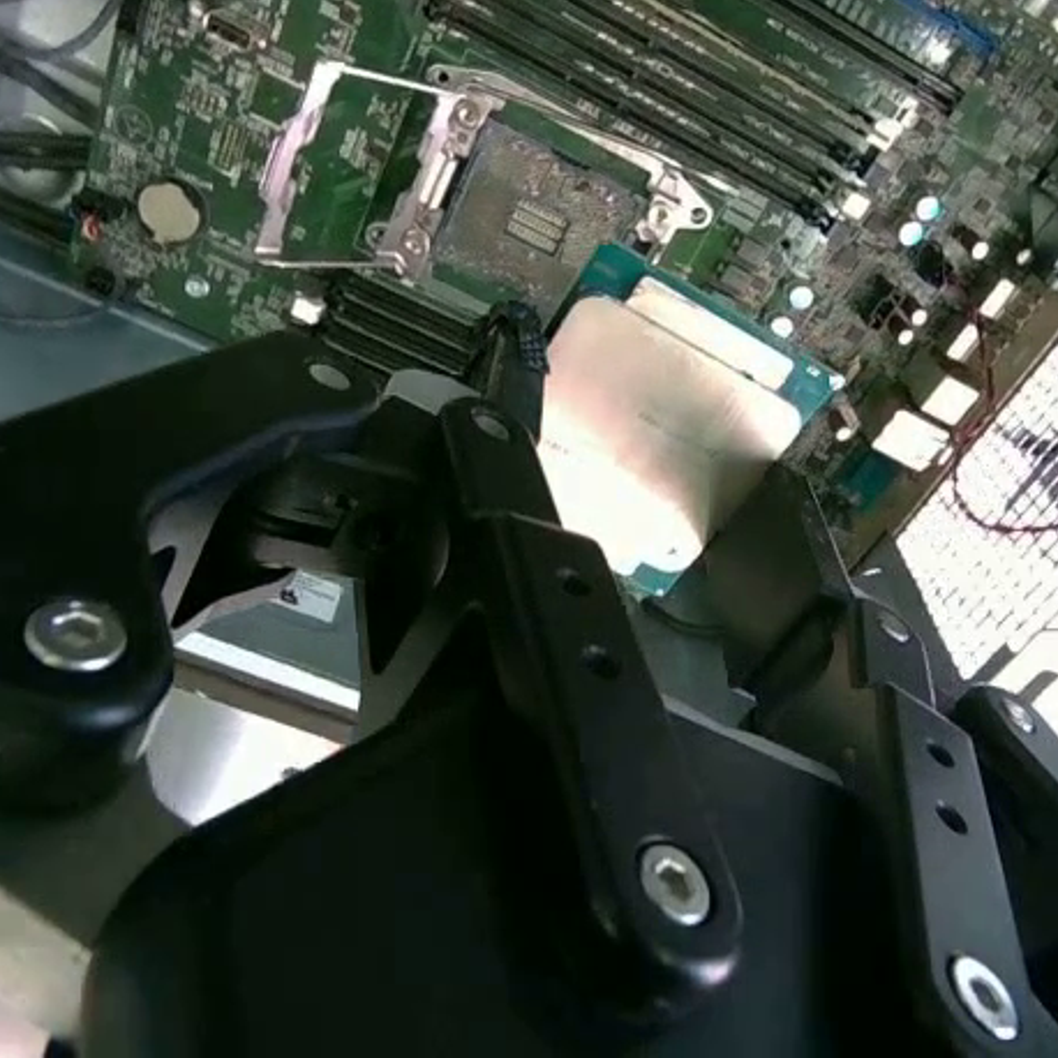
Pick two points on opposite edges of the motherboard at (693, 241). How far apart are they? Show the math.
Real span: about 32.9 cm
Opposite edges: (77, 241), (1031, 241)
Apparent span = 1031 - 77 = 954 px
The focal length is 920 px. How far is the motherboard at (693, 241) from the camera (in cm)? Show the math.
Depth = focal length * real span / apparent span = 920 * 32.9 / 954 = 31.7 cm
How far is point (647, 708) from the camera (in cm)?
7.9
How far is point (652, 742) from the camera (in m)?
0.076
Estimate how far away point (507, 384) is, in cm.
13.1
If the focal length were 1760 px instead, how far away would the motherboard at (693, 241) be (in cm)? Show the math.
Depth = focal length * real span / apparent span = 1760 * 32.9 / 954 = 60.7 cm
